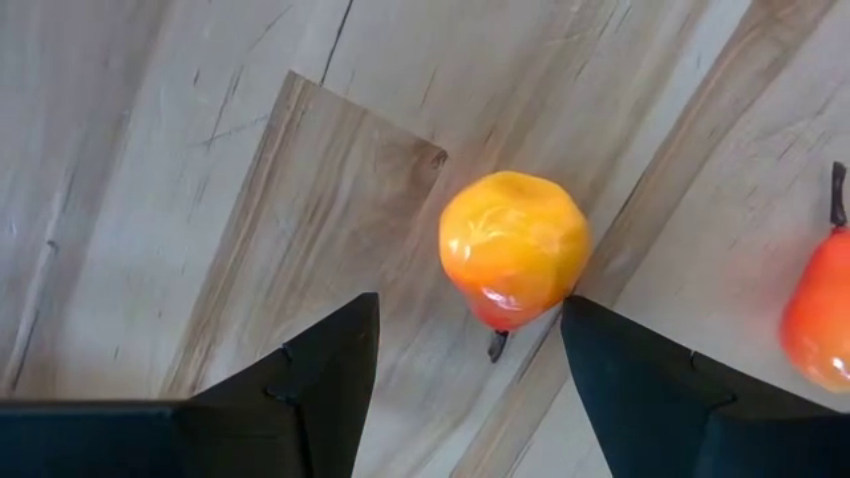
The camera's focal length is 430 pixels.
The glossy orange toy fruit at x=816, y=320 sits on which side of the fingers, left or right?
Right, that's it.
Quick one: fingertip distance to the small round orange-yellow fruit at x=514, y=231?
3.3 cm in a straight line.
